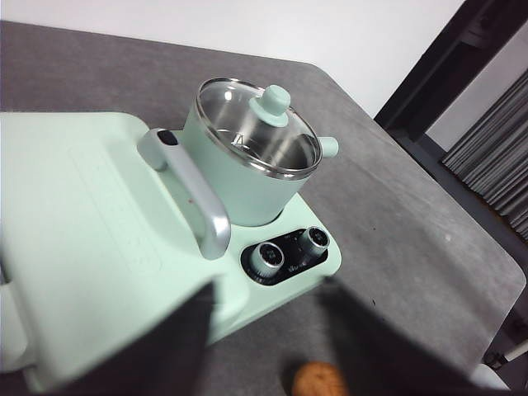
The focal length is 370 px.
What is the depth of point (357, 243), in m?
0.611
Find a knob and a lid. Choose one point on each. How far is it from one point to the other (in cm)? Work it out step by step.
Knob: pixel (266, 260), depth: about 38.5 cm
Lid: pixel (252, 121), depth: about 40.4 cm
Gap in the image plane: about 14.8 cm
Depth gap = 40.4 - 38.5 = 1.9 cm
Straight-line distance = sqrt(gap in the image plane^2 + depth gap^2) = sqrt(14.8^2 + 1.9^2) = 14.9 cm
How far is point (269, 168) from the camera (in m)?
0.370
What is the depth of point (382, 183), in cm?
80.4
